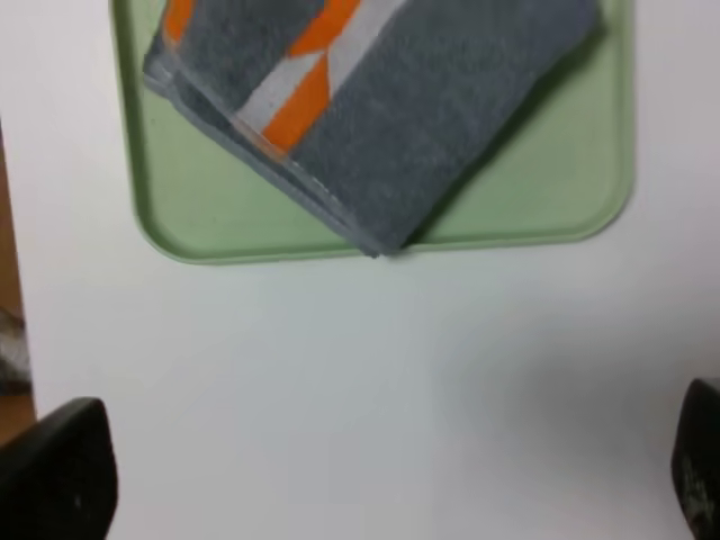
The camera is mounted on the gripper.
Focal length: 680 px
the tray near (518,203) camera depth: 0.356 metres
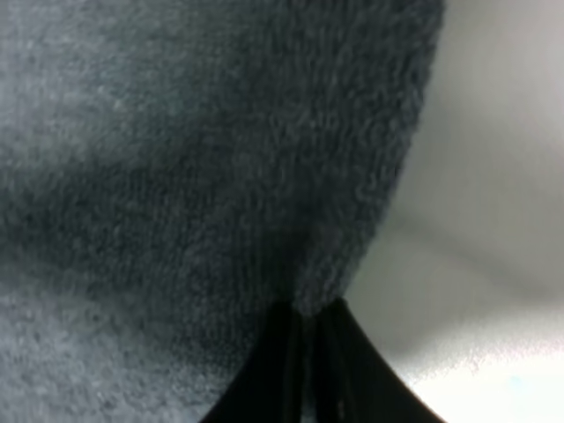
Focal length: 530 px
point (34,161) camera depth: 0.112 metres
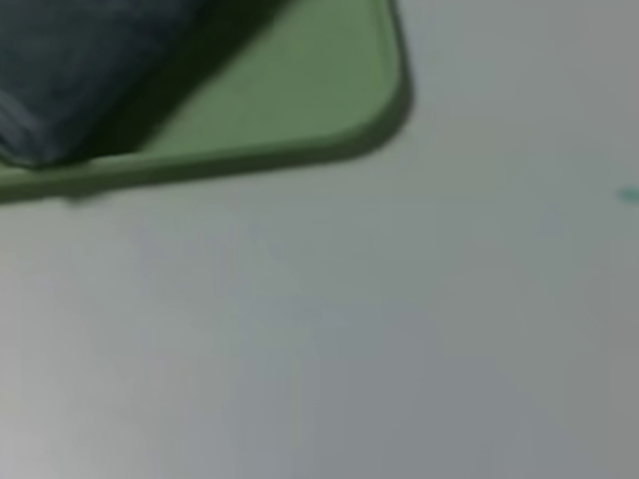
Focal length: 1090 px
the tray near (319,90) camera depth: 0.390 metres
